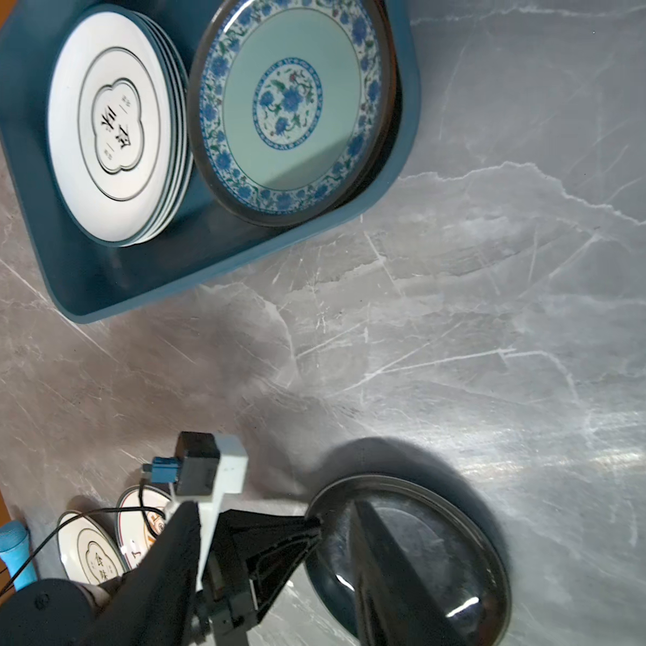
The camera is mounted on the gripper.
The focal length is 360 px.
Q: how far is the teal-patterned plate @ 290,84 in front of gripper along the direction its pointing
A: The teal-patterned plate @ 290,84 is 0.225 m ahead.
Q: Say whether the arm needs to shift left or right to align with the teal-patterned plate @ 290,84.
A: The answer is right.
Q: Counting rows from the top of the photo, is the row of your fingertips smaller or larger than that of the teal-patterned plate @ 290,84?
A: The row number is larger for the fingertips.
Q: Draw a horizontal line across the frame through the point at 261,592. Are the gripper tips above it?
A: Yes.
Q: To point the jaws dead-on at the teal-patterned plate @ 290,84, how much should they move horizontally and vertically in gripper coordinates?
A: The gripper should go 0.016 m to the right and 0.106 m up.
